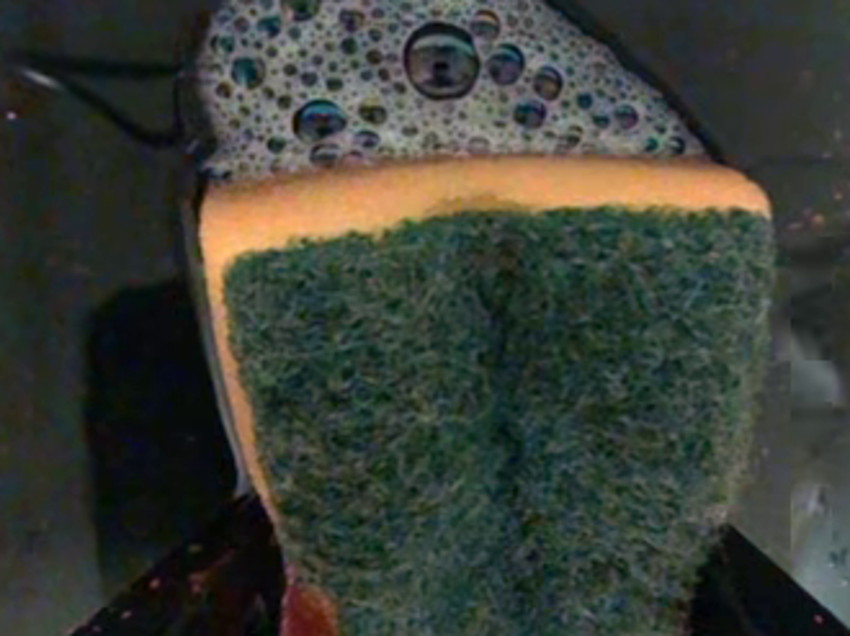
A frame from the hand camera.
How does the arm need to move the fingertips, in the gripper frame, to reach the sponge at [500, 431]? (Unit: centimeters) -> Seen from the gripper's frame, the fingertips reach the sponge at [500, 431] by moving 0.4 centimeters to the right, 2.2 centimeters up and 0.8 centimeters back.
